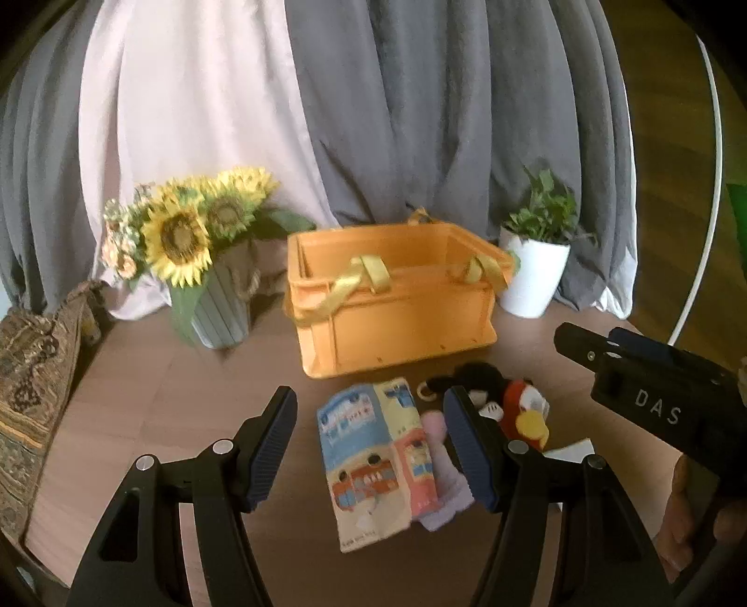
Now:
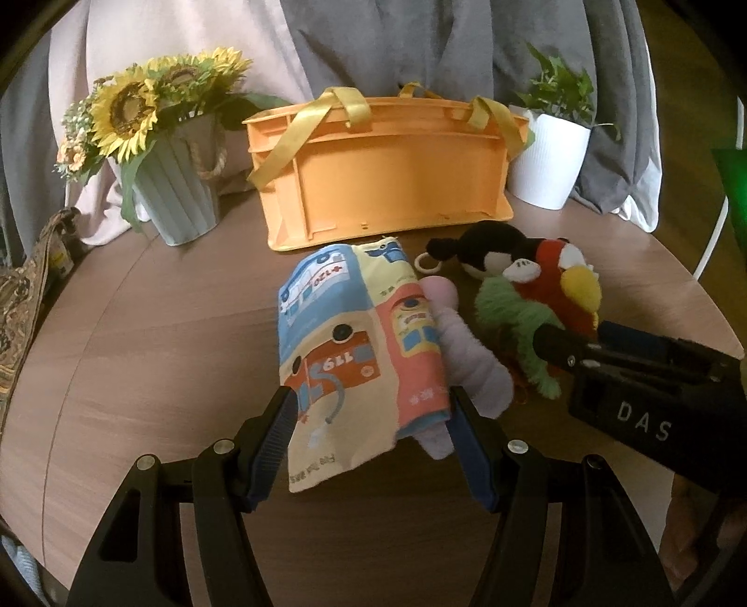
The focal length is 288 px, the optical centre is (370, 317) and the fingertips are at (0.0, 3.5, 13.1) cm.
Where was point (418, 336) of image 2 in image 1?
[422, 469]
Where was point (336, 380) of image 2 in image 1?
[373, 490]
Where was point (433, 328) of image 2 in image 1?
[430, 463]
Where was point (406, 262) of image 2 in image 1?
[413, 407]
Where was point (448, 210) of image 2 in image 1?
[445, 341]
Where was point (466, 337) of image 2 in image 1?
[449, 466]
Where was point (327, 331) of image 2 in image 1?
[364, 457]
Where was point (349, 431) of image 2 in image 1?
[382, 518]
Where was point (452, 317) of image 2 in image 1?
[442, 453]
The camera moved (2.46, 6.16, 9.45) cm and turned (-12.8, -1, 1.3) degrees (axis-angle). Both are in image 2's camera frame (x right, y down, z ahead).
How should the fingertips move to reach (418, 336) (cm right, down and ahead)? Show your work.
In image 1: (422, 469)
Lens distortion: too large to triangulate
Depth ≈ 12.7 cm
Right of the camera = (x − centre x) × depth ÷ focal length = (418 − 370) × 12.7 ÷ 288 = 2.1 cm
Down from the camera = (y − centre y) × depth ÷ focal length = (336 − 317) × 12.7 ÷ 288 = 0.8 cm
Offset = (right, down, depth) − fingertips = (2.1, 0.8, 12.7) − (0.0, 3.5, 13.1) = (2.1, -2.7, -0.4) cm
Between the fingers? no
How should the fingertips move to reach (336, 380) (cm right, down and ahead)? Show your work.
In image 1: (373, 490)
Lens distortion: large, but it mostly cancels out here
Corrected for the turn = (373, 490) rotated by (12.8, 1, -1.3) degrees = (380, 412)
Parallax in x = 380 − 336 = 44 px
Pixels from centre = 380 − 370 = 10 px
Depth = (focal length × move right − pixels from centre × move ahead) ÷ parallax = (288 × 2.46 − 10 × 9.45) ÷ 44 = (708.48 − 94.5) ÷ 44 = 613.98 ÷ 44 = 14.0 cm
Right of the camera = (x − centre x) × depth ÷ focal length = (336 − 370) × 14.0 ÷ 288 = -1.7 cm
Down from the camera = (y − centre y) × depth ÷ focal length = (380 − 317) × 14.0 ÷ 288 = 3.1 cm
Offset = (right, down, depth) − fingertips = (-1.7, 3.1, 14.0) − (0.0, 3.5, 13.1) = (-1.7, -0.4, 0.9) cm
Between the fingers? maybe
